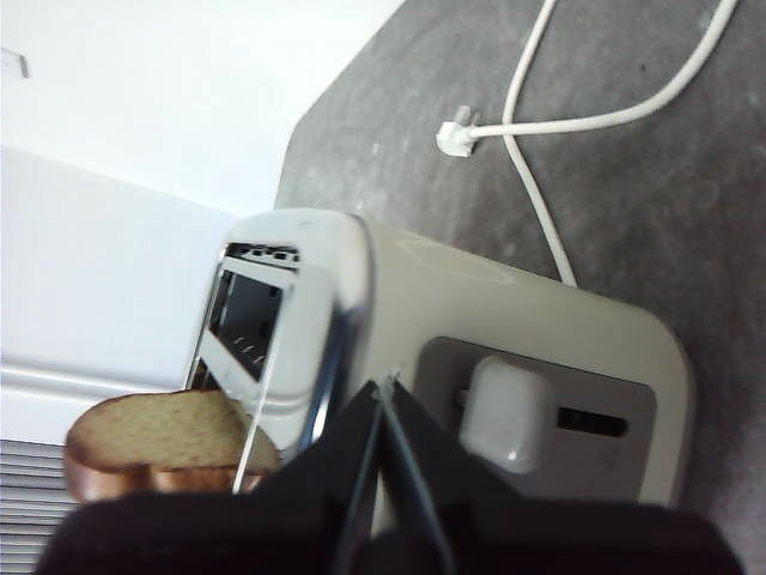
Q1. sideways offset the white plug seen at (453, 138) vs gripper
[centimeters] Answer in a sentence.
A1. It's 5.3 centimetres to the right.

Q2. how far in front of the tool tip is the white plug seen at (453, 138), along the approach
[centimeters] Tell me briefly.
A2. 36.1 centimetres forward.

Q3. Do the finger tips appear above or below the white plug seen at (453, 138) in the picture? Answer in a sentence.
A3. The finger tips appear below the white plug seen at (453, 138) in the picture.

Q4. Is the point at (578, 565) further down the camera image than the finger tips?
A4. Yes.

